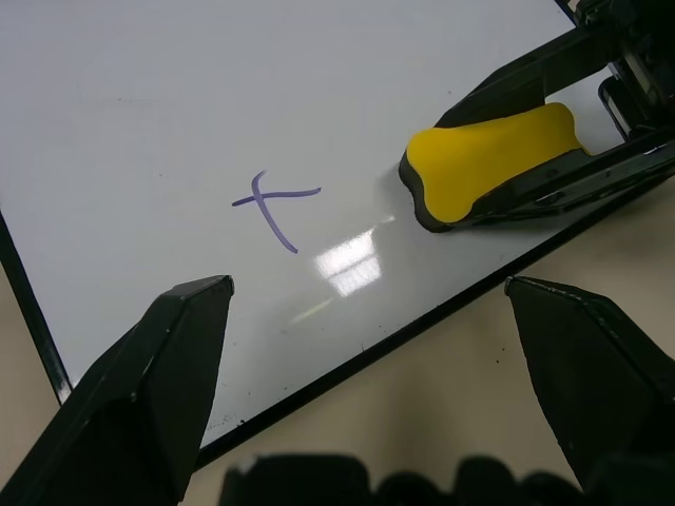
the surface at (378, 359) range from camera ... 15 centimetres
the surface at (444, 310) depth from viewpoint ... 16 centimetres
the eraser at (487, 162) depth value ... 16 centimetres
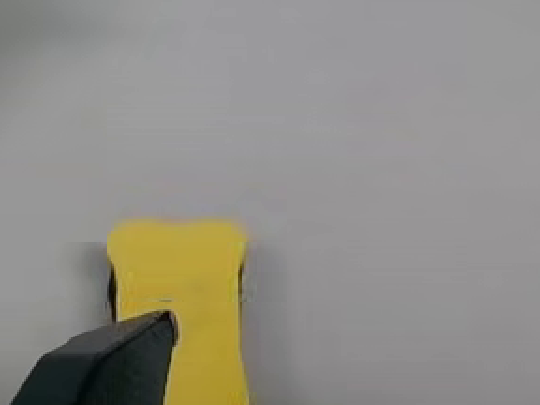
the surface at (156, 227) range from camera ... 19 centimetres
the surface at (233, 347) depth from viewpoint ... 17 centimetres
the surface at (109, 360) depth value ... 8 centimetres
